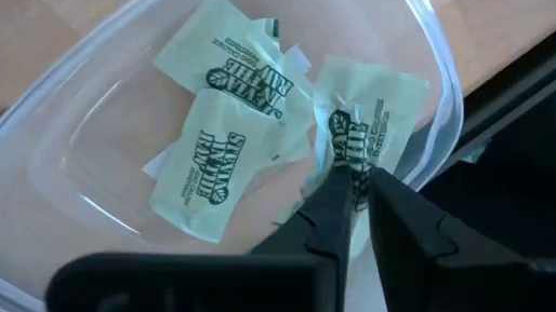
> From this photo, how wide is the green-and-white paper sachet at (223,147) (centimeters)?
3.3
> What's the z-distance of the green-and-white paper sachet at (223,147) from the camera (centimeters)?
13.1
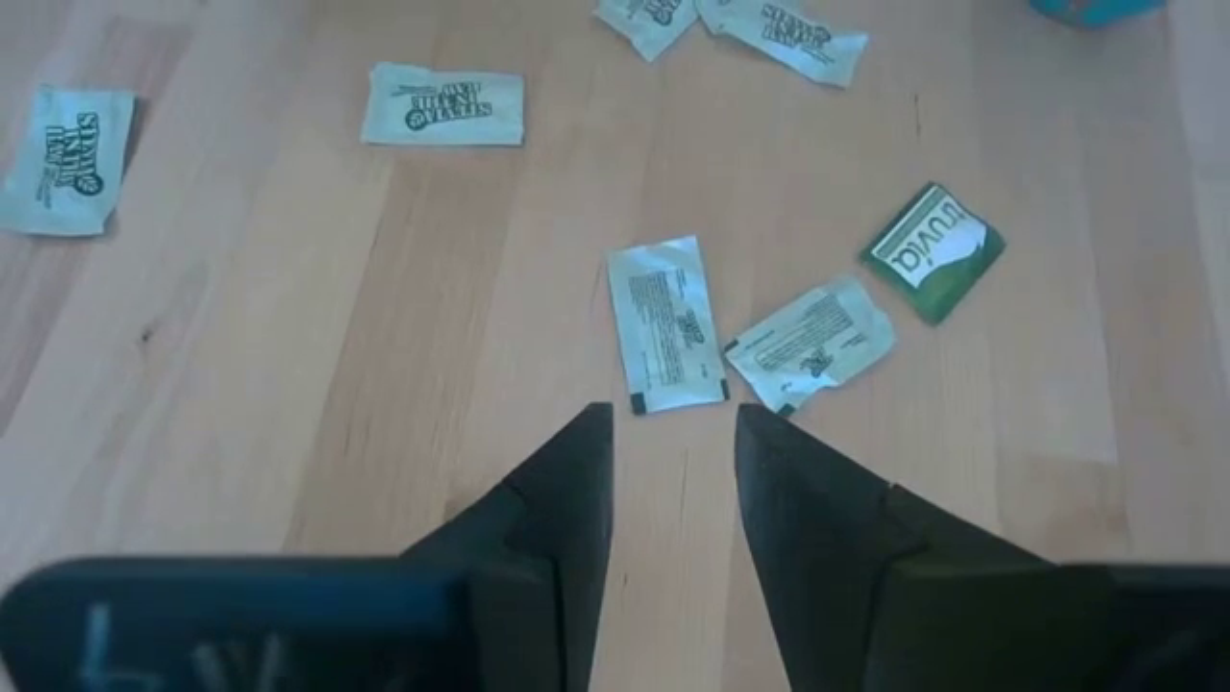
> From this photo, how wide is the green sachet at (936,248) (centimeters)?
3.9
> What's the z-distance of the white sachet at (450,108) from the camera (centimeters)?
24.6
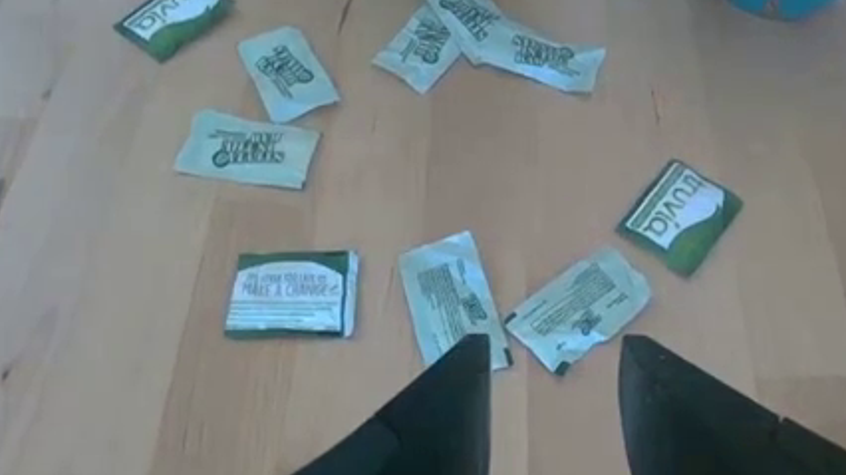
> What's the z-distance of the green packet at (290,301) from the camera (centimeters)?
26.9
